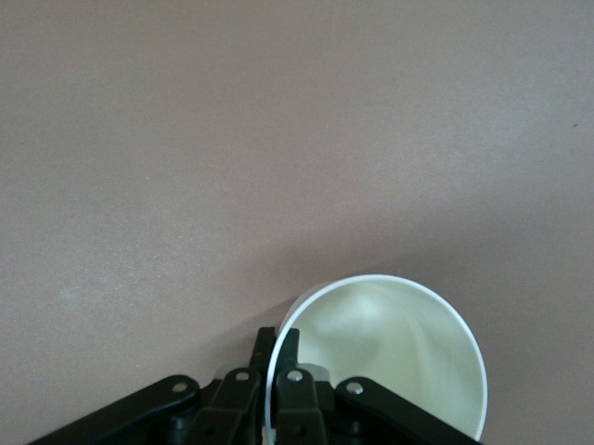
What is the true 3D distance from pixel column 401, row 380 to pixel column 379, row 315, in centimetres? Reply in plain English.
Between pixel column 401, row 380 and pixel column 379, row 315, the distance is 3.3 centimetres.
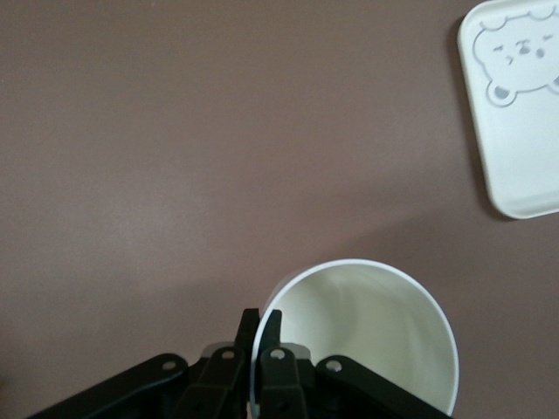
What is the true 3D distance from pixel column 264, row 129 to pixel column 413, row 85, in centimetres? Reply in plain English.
Between pixel column 264, row 129 and pixel column 413, row 85, the distance is 16.2 centimetres.
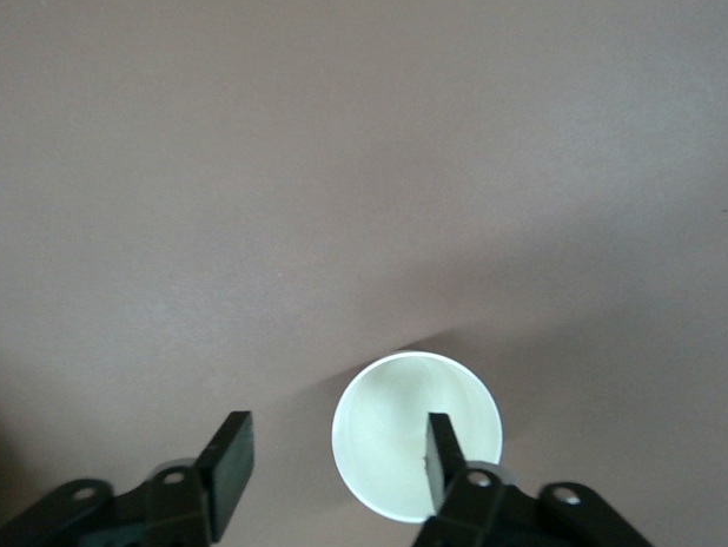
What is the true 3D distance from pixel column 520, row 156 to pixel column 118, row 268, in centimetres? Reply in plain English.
Between pixel column 520, row 156 and pixel column 118, row 268, the distance is 27.0 centimetres.
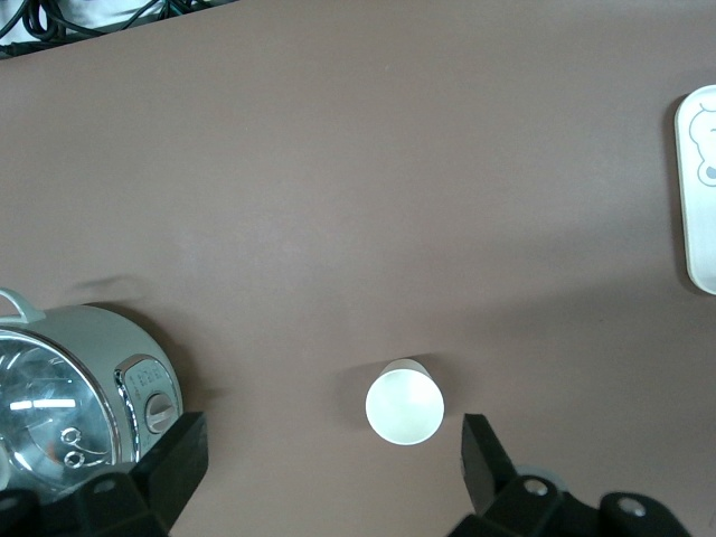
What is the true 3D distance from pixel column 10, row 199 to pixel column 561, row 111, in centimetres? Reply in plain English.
Between pixel column 10, row 199 and pixel column 561, row 111, the distance is 67.3 centimetres.
